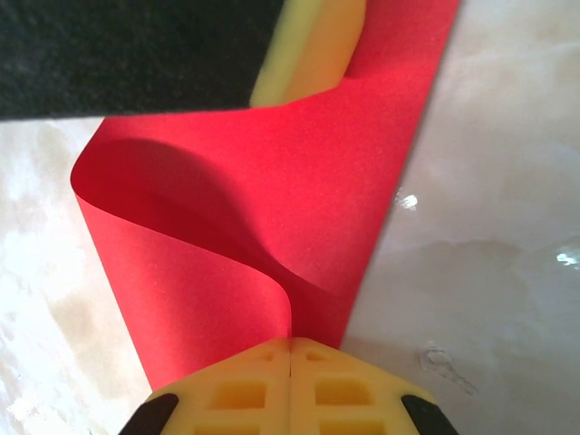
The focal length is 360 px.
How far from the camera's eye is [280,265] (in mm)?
96

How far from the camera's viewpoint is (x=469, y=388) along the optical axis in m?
0.08

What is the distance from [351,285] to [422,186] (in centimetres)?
2.9

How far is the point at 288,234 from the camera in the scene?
9.4 cm

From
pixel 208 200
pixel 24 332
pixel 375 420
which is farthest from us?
pixel 24 332

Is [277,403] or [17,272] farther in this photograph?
[17,272]

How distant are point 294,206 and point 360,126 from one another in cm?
2.5

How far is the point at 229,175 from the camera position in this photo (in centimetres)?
9.9

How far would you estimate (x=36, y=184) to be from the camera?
142 mm

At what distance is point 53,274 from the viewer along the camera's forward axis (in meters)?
0.14

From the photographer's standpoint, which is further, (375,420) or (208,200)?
(208,200)

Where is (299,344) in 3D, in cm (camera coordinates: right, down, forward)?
(0.2, 2.9, 8.4)

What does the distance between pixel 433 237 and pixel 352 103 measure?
36 mm

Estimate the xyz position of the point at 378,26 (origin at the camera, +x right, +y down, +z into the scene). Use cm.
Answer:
(1.9, -4.2, 7.7)

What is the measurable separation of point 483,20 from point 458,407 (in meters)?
0.08

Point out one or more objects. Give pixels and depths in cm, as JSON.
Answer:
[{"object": "paper", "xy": [273, 171], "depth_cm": 9.4}]

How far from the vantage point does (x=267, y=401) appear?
0.06 m

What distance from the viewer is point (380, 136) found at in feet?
0.27
